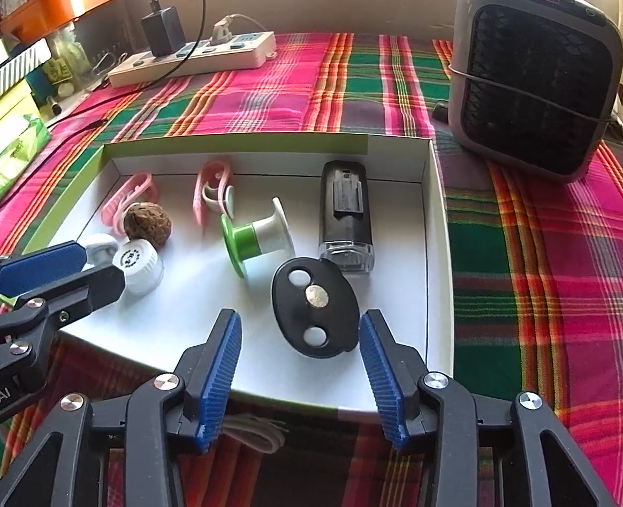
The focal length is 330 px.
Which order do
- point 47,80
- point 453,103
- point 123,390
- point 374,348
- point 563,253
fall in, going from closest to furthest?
point 374,348 < point 123,390 < point 563,253 < point 453,103 < point 47,80

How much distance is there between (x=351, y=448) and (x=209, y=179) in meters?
0.172

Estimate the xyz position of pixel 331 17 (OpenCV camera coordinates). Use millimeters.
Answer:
(36, -379, 434)

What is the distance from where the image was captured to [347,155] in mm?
191

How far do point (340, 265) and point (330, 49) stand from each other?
33.4 centimetres

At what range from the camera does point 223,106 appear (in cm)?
28.5

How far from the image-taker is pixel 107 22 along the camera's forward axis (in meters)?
0.412

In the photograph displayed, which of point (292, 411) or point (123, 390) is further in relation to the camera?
point (123, 390)

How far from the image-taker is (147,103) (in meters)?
0.325

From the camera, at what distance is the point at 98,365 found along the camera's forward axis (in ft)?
0.478

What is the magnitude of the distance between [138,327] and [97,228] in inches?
3.88

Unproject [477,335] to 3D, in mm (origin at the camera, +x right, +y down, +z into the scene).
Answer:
(80, 40, 141)

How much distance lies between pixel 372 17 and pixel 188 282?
0.490 metres

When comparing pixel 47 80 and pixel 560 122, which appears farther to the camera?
pixel 47 80

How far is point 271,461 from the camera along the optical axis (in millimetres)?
118

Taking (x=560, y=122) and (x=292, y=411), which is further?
(x=560, y=122)

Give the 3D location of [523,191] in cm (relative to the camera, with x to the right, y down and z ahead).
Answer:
(14.7, -4.1, 19.0)

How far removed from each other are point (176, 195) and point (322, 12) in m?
0.426

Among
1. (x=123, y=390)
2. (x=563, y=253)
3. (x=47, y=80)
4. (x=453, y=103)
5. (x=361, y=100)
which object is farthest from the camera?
(x=47, y=80)

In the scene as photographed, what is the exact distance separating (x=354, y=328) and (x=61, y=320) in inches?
4.83

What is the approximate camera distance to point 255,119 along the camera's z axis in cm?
26.6

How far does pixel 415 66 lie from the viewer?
0.317 metres

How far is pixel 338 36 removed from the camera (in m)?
0.390
